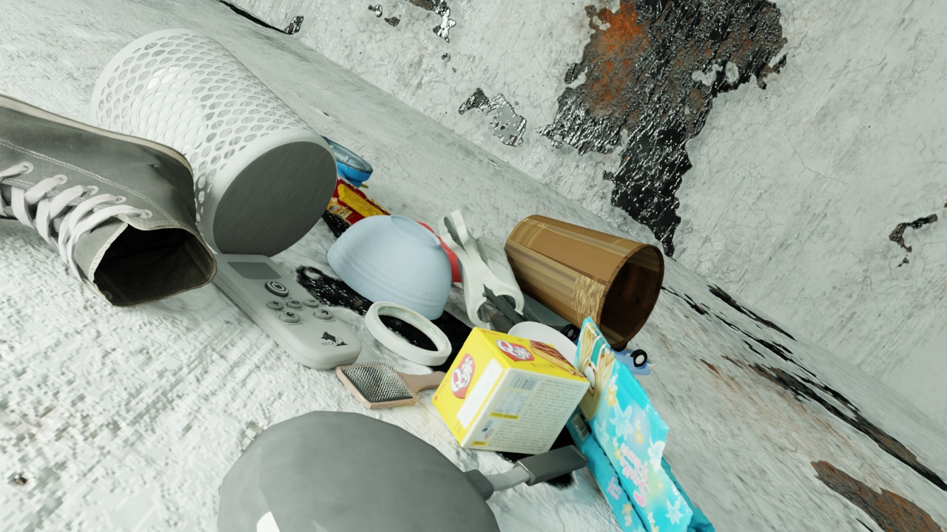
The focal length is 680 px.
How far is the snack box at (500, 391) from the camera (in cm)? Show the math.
Opposite edges: (541, 341), (476, 449)
True size ≈ 11.0 cm
Apparent size = sqrt((541 - 476)^2 + (449 - 341)^2) = 126 px
Depth = focal length * true size / apparent size = 680 * 11.0 / 126 = 59.4 cm
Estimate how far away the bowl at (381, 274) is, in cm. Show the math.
Opposite edges: (328, 250), (450, 289)
True size ≈ 14.7 cm
Apparent size = sqrt((450 - 328)^2 + (289 - 250)^2) = 128 px
Depth = focal length * true size / apparent size = 680 * 14.7 / 128 = 78.1 cm
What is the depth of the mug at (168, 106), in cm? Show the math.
Opposite edges: (186, 69), (186, 158)
True size ≈ 10.5 cm
Apparent size = 158 - 69 = 89 px
Depth = focal length * true size / apparent size = 680 * 10.5 / 89 = 80.2 cm
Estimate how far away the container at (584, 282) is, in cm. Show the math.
Opposite edges: (514, 228), (652, 310)
True size ≈ 20.2 cm
Apparent size = sqrt((652 - 514)^2 + (310 - 228)^2) = 161 px
Depth = focal length * true size / apparent size = 680 * 20.2 / 161 = 85.3 cm
